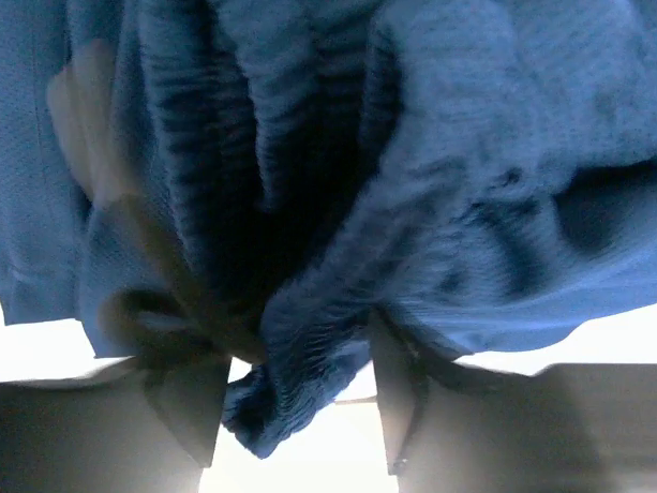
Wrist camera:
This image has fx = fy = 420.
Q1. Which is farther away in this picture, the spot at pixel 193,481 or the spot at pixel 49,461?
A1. spot at pixel 193,481

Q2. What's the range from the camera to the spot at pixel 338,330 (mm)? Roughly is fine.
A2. 126

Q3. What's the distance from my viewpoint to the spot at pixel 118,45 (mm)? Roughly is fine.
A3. 91

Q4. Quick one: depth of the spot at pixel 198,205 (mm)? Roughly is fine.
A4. 105

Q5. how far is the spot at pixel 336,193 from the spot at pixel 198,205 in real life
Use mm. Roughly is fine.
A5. 35

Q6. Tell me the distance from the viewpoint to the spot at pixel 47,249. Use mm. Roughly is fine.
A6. 122

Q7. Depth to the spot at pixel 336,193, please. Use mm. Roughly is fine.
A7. 110

